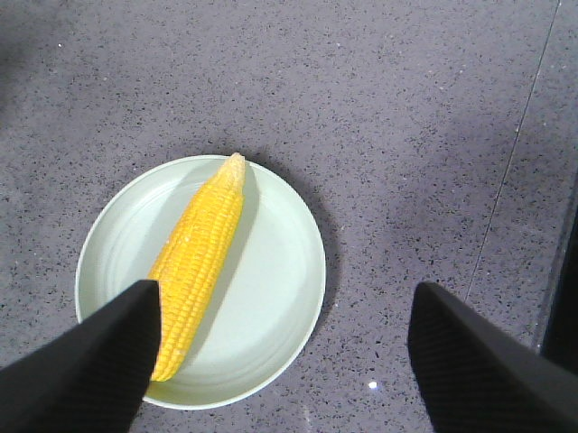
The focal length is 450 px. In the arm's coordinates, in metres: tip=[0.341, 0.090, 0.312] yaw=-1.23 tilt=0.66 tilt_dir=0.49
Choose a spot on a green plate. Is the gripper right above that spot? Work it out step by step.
Green plate: pixel (259, 319)
Spot straight below the gripper: (315, 326)
Offset right in the picture: about -0.044 m
Offset up in the picture: about 0.004 m
Picture right, in the arm's axes = (cos(yaw), sin(yaw)) = (cos(-1.23), sin(-1.23)) = (0.334, -0.942)
Picture up, in the arm's axes = (-sin(yaw), cos(yaw)) = (0.942, 0.334)
Move = offset right * picture right + offset up * picture up = -0.044 * (0.334, -0.942) + 0.004 * (0.942, 0.334) = (-0.011, 0.043) m
New position = tip + move = (0.341, 0.090) + (-0.011, 0.043) = (0.330, 0.133) m
Length of the move = sqrt((-0.011)^2 + 0.043^2) = 0.044 m
Lined up (within 0.02 m)? 0.044 >= 0.02, so no
